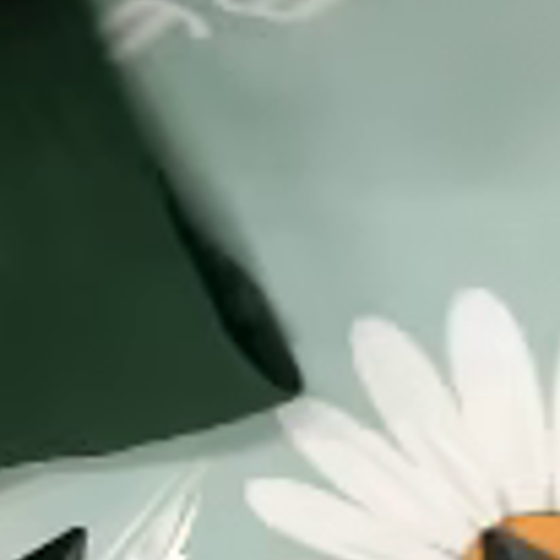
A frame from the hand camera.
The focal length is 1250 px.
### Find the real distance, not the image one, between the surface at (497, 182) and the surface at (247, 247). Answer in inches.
~2 inches

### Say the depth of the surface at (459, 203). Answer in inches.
~8 inches

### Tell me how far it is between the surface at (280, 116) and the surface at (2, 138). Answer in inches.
~2 inches

